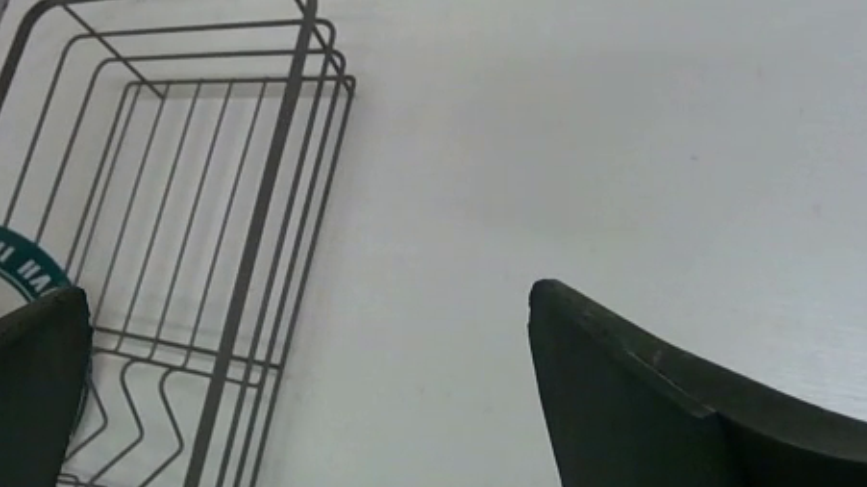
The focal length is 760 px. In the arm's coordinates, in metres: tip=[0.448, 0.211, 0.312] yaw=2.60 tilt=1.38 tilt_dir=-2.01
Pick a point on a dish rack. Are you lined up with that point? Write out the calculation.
Dish rack: pixel (173, 158)
Spot straight below the gripper: (591, 473)
Offset right in the picture ≈ -0.266 m
Offset up in the picture ≈ 0.244 m
Picture right, in the arm's axes = (cos(yaw), sin(yaw)) = (cos(2.60), sin(2.60)) = (-0.857, 0.516)
Picture up, in the arm's axes = (-sin(yaw), cos(yaw)) = (-0.516, -0.857)
Move = offset right * picture right + offset up * picture up = -0.266 * (-0.857, 0.516) + 0.244 * (-0.516, -0.857) = (0.102, -0.346) m
New position = tip + move = (0.448, 0.211) + (0.102, -0.346) = (0.550, -0.135) m
Distance to move = sqrt(0.102^2 + (-0.346)^2) = 0.361 m
Lined up (within 0.02 m)? 0.361 >= 0.02, so no
